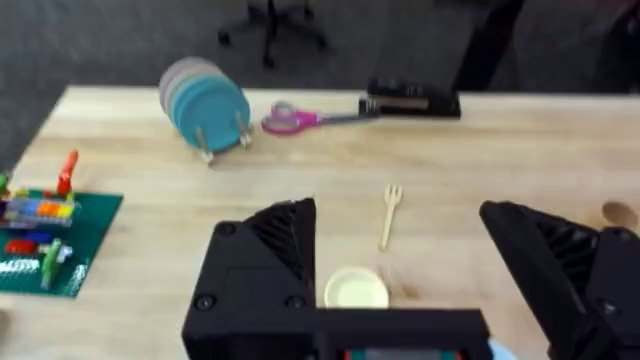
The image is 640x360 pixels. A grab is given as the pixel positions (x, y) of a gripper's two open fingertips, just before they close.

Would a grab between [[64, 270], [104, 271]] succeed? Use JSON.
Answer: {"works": false, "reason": "finger_hits_object"}

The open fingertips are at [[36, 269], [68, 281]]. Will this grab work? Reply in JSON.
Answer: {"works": true}

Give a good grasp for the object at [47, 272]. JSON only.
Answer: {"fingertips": [[40, 265], [80, 265]]}

